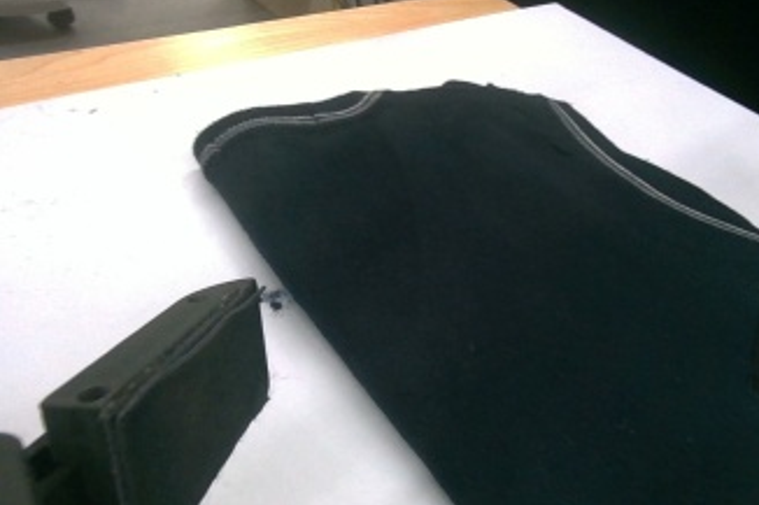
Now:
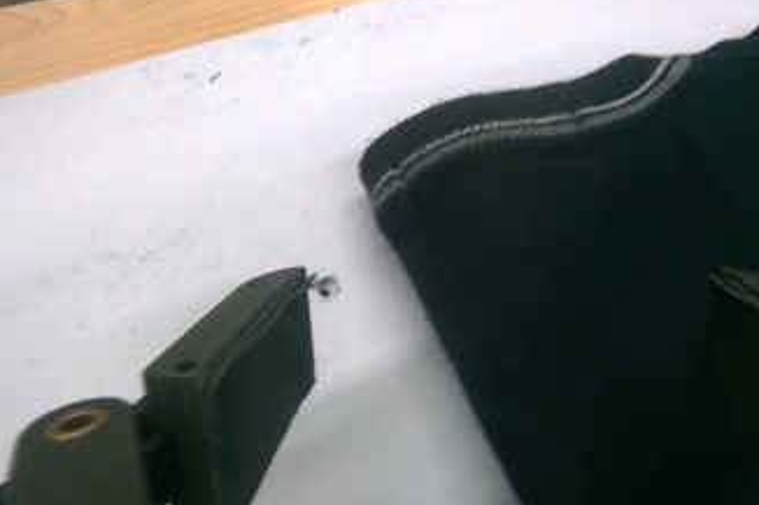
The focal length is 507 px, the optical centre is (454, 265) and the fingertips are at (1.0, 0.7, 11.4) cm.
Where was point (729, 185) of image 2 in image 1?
[399, 148]
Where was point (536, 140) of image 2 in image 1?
[291, 126]
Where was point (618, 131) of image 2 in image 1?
[340, 124]
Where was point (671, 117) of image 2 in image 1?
[371, 119]
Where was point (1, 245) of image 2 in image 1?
out of view
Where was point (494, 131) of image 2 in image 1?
[266, 121]
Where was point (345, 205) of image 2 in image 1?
[186, 174]
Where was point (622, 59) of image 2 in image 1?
[349, 93]
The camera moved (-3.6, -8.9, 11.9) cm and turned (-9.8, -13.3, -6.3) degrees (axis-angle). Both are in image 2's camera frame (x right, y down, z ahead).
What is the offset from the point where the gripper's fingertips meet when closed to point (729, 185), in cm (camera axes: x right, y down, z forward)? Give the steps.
Same point in image 1: (399, 148)
Lens distortion: small
Without the rotation = (399, 148) rotated by (9.8, 13.3, 6.3) degrees = (537, 52)
Shift in x = 537 - 729 = -192 px
Pixels from centre = 537 - 454 = 83 px
Depth = (focal length × move right - pixels from centre × move ahead) / shift = (507 × (-3.6) - 83 × 11.9) / (-192) = (-1825.2 - 987.7) / (-192) = -2812.9 / (-192) = 14.7 cm
Right of the camera = (x - centre x) × depth / focal length = (729 - 454) × 14.7 / 507 = 8.0 cm
Down from the camera = (y - centre y) × depth / focal length = (185 - 265) × 14.7 / 507 = -2.3 cm
From the fingertips = (right, down, depth) - fingertips = (8.0, -2.3, 14.7) - (1.0, 0.7, 11.4) = (7.0, -3.0, 3.3) cm
Is that point where the fingertips would close? no
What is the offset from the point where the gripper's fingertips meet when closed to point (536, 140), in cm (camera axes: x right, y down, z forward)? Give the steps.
Same point in image 1: (291, 126)
Lens distortion: small
Without the rotation = (291, 126) rotated by (9.8, 13.3, 6.3) degrees = (429, 24)
Shift in y = 24 - 140 = -116 px
Pixels from centre = 24 - 265 = -241 px
Depth = (focal length × move down - pixels from centre × move ahead) / shift = (507 × (-8.9) - (-241) × 11.9) / (-116) = (-4512.3 - (-2867.9)) / (-116) = -1644.4 / (-116) = 14.2 cm
Right of the camera = (x - centre x) × depth / focal length = (536 - 454) × 14.2 / 507 = 2.3 cm
Down from the camera = (y - centre y) × depth / focal length = (140 - 265) × 14.2 / 507 = -3.5 cm
From the fingertips = (right, down, depth) - fingertips = (2.3, -3.5, 14.2) - (1.0, 0.7, 11.4) = (1.3, -4.2, 2.8) cm
Is that point where the fingertips would close? no
